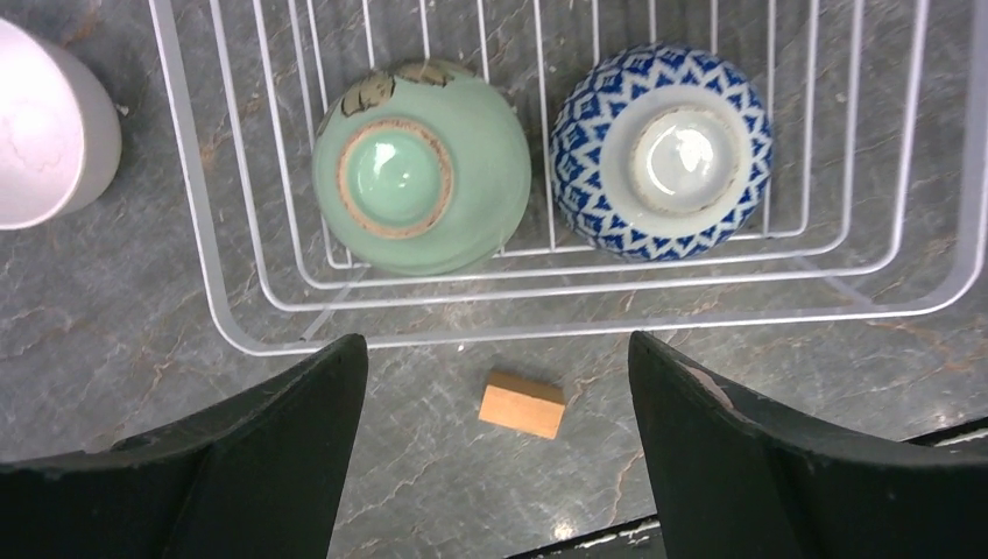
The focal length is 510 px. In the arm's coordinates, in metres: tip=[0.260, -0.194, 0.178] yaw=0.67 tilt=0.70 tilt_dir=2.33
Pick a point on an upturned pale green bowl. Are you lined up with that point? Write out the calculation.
Upturned pale green bowl: pixel (420, 163)
Going straight down, the gripper lands at: (518, 262)
Error right in the image ≈ -0.039 m
Error up in the image ≈ 0.056 m
Image right, in the arm's axes = (cos(yaw), sin(yaw)) = (cos(0.67), sin(0.67)) = (0.784, 0.621)
Image up, in the arm's axes = (-sin(yaw), cos(yaw)) = (-0.621, 0.784)
Move = error right * image right + error up * image up = -0.039 * (0.784, 0.621) + 0.056 * (-0.621, 0.784) = (-0.065, 0.020) m
Goal = tip + move = (0.260, -0.194) + (-0.065, 0.020) = (0.195, -0.174) m
Length of the move = sqrt((-0.065)^2 + 0.020^2) = 0.068 m
Lined up (within 0.02 m)? 0.068 >= 0.02, so no
